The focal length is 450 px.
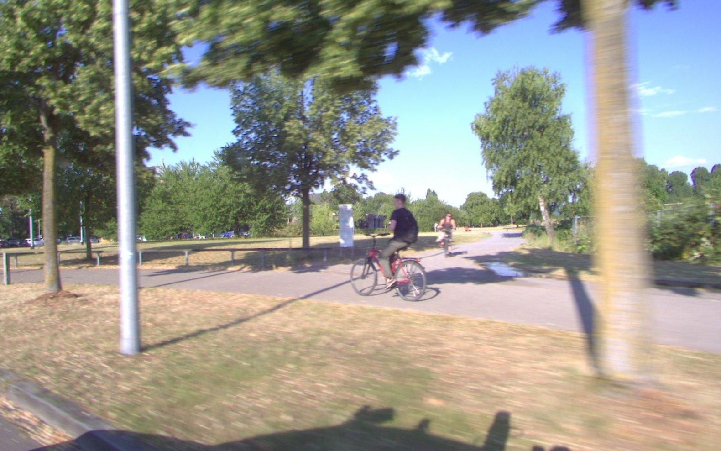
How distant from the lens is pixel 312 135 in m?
14.0

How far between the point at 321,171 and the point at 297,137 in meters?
2.95

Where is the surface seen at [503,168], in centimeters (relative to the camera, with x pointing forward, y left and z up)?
(2972, -926, 360)

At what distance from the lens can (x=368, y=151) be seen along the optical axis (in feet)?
52.6

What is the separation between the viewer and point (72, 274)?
50.1 ft

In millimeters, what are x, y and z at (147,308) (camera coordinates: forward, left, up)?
(8257, 4024, -1508)

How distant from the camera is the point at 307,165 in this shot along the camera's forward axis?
16779 mm

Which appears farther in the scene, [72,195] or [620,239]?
[72,195]

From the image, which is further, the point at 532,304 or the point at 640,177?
the point at 532,304

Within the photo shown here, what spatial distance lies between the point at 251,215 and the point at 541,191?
27.5m

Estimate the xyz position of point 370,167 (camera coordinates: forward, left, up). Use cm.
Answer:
(1545, -32, 190)

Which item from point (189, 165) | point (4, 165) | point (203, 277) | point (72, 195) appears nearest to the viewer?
point (4, 165)

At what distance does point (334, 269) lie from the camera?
13.7m

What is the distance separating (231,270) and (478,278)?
7.96 meters

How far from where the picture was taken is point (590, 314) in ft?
22.0

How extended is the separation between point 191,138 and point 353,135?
246 inches

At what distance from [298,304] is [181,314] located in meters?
2.03

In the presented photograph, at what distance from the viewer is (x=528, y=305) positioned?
7.42m

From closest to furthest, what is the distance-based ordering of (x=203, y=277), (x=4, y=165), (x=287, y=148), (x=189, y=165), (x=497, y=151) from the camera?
(x=4, y=165) < (x=203, y=277) < (x=287, y=148) < (x=497, y=151) < (x=189, y=165)

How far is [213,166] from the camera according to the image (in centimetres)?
4789

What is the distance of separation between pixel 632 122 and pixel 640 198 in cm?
53

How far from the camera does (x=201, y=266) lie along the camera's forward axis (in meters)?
15.7

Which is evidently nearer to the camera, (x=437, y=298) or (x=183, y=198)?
(x=437, y=298)
